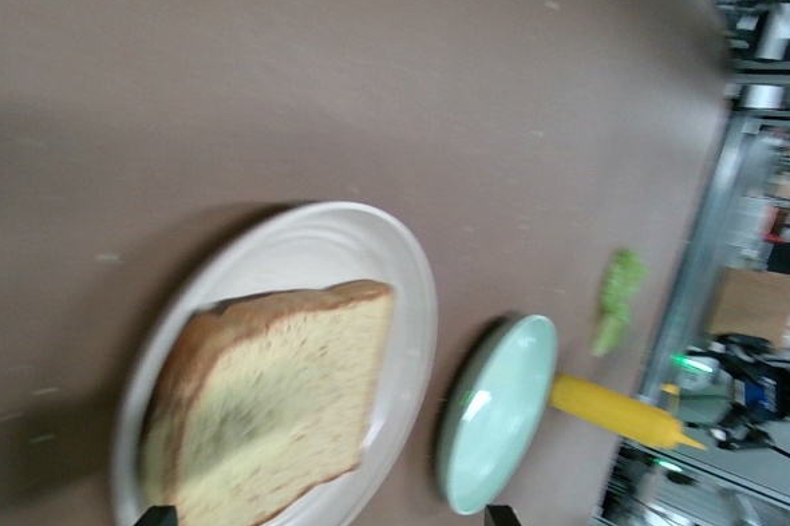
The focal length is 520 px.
If the robot picked up the blue plate at (493,414), it would carry it to the slice by moving it to the left in the frame.
Pushing the slice to the blue plate at (493,414) moves it, in depth from the camera, farther
